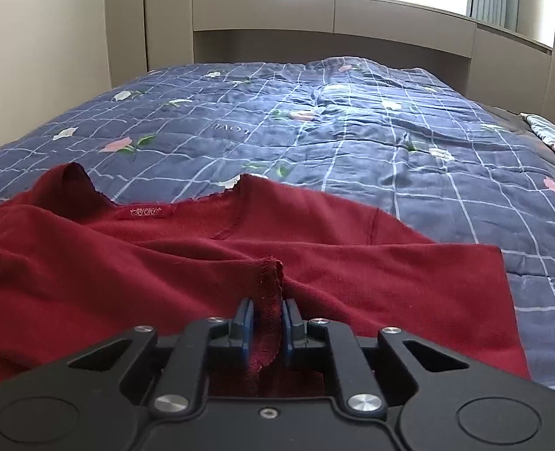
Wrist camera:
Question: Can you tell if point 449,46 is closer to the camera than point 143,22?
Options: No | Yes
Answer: Yes

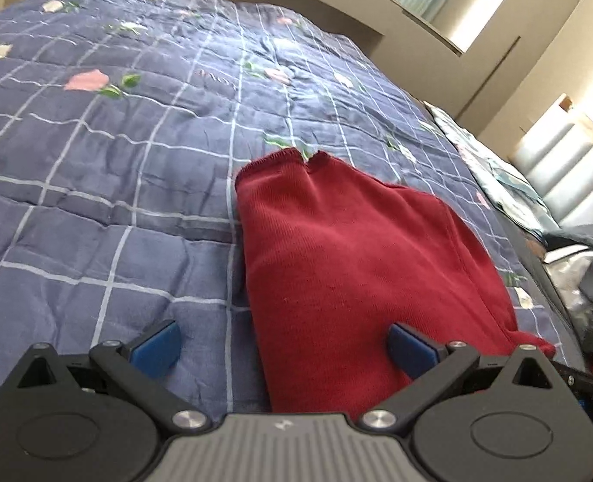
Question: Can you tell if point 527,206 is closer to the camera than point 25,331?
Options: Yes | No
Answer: No

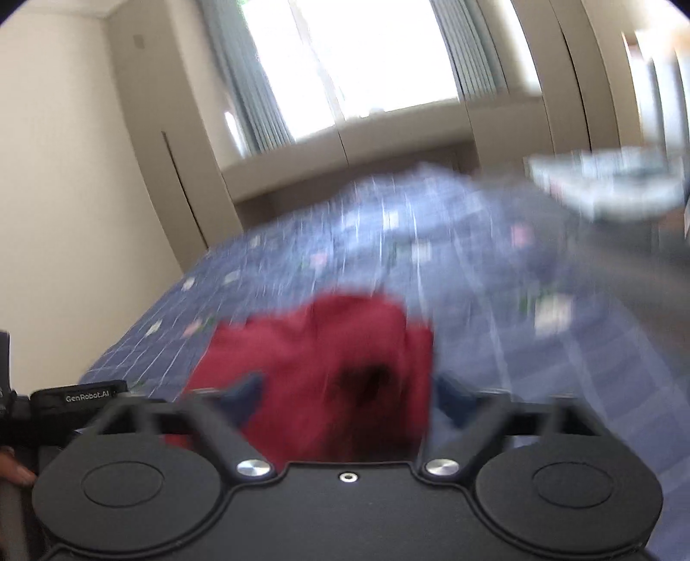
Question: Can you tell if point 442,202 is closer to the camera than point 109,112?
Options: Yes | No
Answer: Yes

